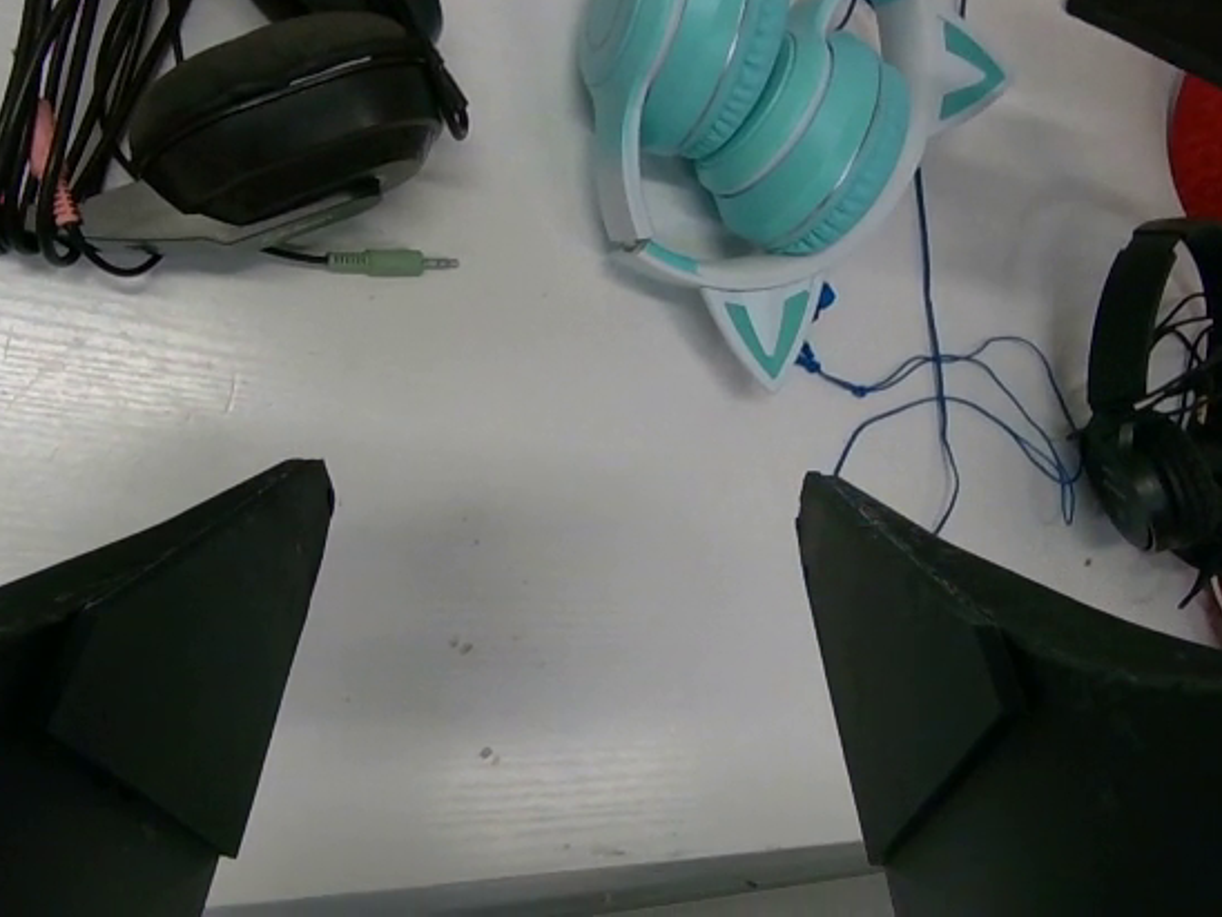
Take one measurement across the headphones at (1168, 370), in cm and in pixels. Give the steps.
True span ≈ 17.3 cm
Edges: (1147, 225), (1197, 565)
Span in the image = √((1197 − 1147)² + (565 − 225)²) = 344 px
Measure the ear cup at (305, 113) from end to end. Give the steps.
True span ≈ 8.0 cm
Edges: (131, 150), (428, 88)
Span in the image = √((428 − 131)² + (150 − 88)²) = 303 px
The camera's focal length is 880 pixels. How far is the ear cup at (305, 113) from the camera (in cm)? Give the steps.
Distance = focal length × true span / span in the image = 880 × 8.0 / 303 = 23.2 cm
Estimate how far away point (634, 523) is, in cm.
34.3
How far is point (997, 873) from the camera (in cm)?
7.9
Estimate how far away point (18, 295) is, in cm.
25.8
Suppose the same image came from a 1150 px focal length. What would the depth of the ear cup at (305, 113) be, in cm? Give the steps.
Distance = focal length × true span / span in the image = 1150 × 8.0 / 303 = 30.4 cm
